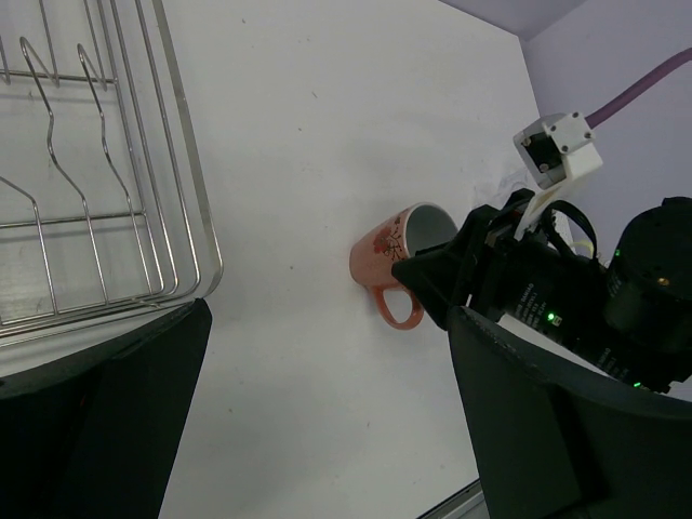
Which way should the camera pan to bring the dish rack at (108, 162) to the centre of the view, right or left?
left
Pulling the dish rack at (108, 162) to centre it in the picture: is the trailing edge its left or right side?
left
